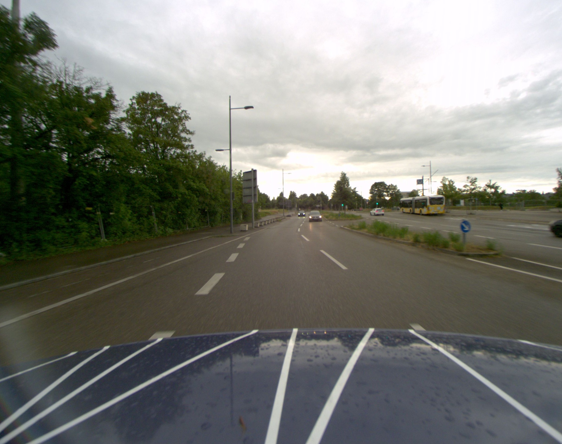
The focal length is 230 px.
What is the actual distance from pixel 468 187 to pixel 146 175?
40.4 metres

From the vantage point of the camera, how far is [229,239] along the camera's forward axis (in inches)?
558

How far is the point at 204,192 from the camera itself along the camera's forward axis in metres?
18.2

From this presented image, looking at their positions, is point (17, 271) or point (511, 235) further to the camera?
point (511, 235)

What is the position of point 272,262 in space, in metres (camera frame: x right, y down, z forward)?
(-0.25, 1.33, 7.60)

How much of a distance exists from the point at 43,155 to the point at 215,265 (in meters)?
7.84

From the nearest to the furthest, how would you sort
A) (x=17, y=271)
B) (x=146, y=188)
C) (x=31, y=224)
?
(x=17, y=271) → (x=31, y=224) → (x=146, y=188)

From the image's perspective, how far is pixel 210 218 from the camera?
2174cm

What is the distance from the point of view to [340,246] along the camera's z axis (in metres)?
10.2

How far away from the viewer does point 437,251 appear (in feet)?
24.3

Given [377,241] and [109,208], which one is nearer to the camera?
[377,241]

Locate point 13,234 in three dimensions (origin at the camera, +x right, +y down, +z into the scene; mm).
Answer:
(-8338, 380, 7672)

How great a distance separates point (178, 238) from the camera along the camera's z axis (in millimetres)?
14593

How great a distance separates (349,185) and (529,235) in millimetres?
22617

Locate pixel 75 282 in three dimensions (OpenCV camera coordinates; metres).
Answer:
(-5.20, 1.52, 6.17)

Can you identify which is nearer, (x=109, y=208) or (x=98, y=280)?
(x=98, y=280)

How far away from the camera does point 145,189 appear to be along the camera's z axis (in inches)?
546

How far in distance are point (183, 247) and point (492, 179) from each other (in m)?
63.2

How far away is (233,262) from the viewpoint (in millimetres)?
7824

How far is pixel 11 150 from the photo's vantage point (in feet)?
23.9

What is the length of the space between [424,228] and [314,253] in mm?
13169

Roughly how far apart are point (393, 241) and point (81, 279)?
11069mm

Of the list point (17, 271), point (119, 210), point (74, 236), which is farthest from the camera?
point (119, 210)
